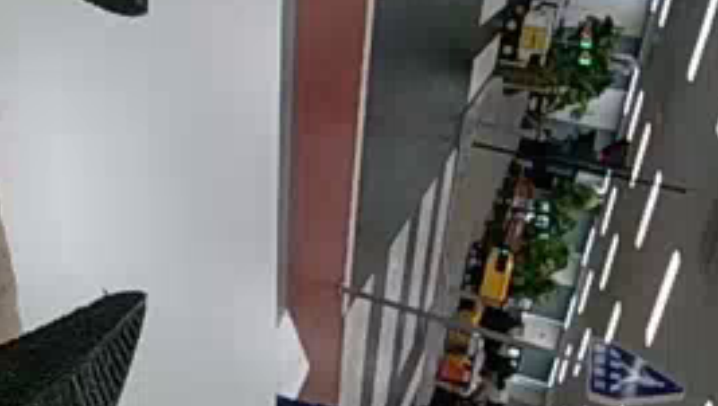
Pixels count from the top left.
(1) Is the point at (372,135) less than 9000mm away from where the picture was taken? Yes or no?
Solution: yes
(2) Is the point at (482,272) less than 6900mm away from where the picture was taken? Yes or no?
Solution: no
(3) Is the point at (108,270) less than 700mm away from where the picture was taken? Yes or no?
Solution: yes
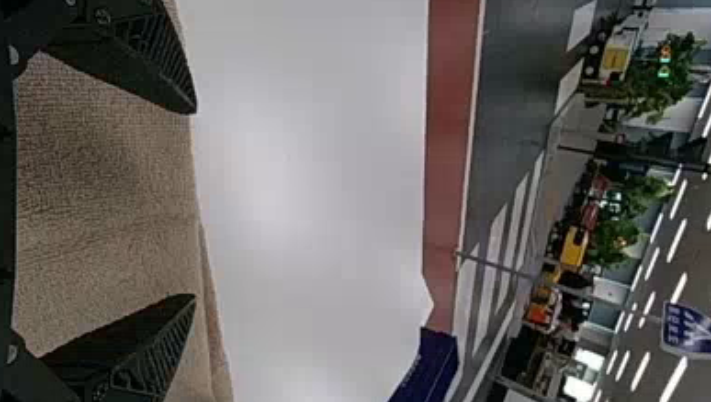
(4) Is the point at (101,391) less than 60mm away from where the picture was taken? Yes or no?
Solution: no
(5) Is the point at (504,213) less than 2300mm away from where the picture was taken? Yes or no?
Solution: no
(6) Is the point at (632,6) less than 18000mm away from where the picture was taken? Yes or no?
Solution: yes
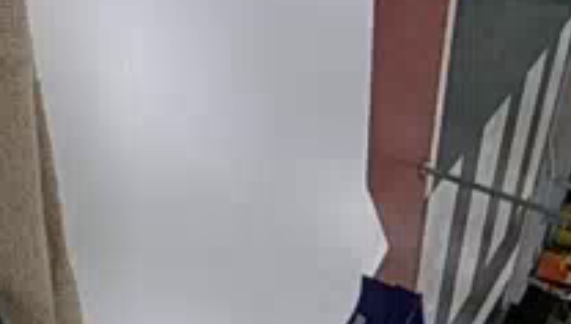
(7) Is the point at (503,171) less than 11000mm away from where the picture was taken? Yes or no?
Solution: yes
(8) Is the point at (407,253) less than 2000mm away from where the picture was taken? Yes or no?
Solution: no
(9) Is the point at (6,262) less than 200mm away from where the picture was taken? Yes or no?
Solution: no
